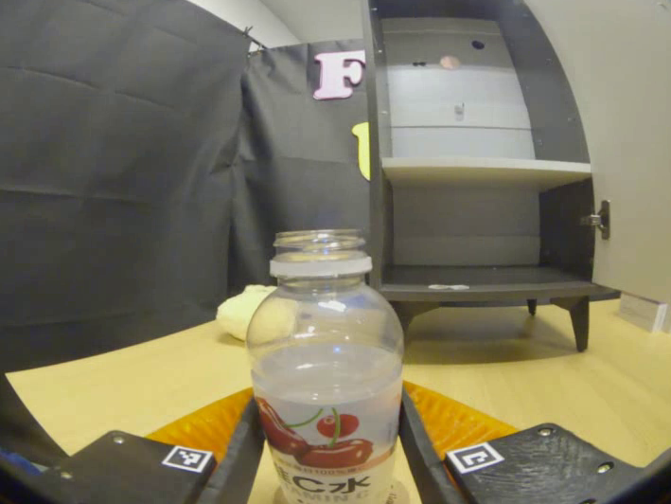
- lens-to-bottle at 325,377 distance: 8.9 cm.
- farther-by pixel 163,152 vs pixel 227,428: 40.1 cm.
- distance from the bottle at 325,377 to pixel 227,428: 5.1 cm.
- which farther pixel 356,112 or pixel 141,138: Pixel 356,112.
